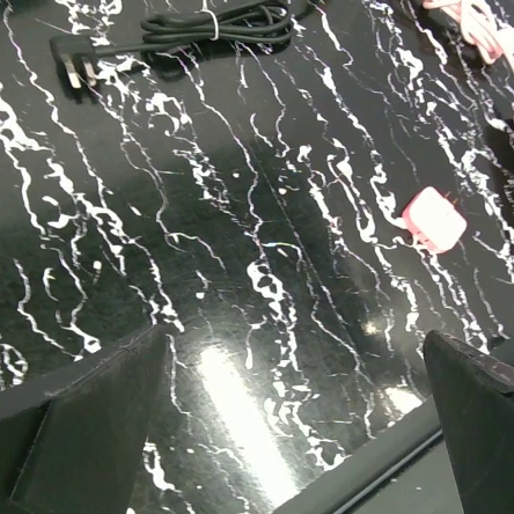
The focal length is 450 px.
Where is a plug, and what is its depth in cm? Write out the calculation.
Location: (74, 52)
Opposite edges: (74, 35), (74, 88)
Size in pixels = 88 - 35 = 53 px
Physical size ~ 4.5 cm
Depth = focal length * physical size / size in pixels = 450 * 4.5 / 53 = 38.2 cm
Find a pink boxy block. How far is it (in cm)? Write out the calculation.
Location: (432, 219)
Opposite edges: (411, 202), (456, 241)
Size in pixels = sqrt((456 - 411)**2 + (241 - 202)**2) = 60 px
Physical size ~ 6.7 cm
Depth = focal length * physical size / size in pixels = 450 * 6.7 / 60 = 50.2 cm
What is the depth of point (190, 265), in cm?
41.1
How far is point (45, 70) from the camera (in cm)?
40.6
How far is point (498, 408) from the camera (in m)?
0.097
